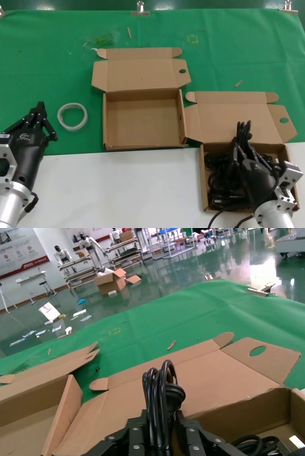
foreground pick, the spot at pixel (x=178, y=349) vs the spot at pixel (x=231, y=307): spot at pixel (x=178, y=349)
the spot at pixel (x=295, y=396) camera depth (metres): 0.198
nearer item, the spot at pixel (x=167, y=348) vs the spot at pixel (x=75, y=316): spot at pixel (x=167, y=348)
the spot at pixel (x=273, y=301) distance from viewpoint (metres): 0.471
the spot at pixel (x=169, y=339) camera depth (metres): 0.475
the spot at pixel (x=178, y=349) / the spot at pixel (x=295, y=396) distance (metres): 0.250
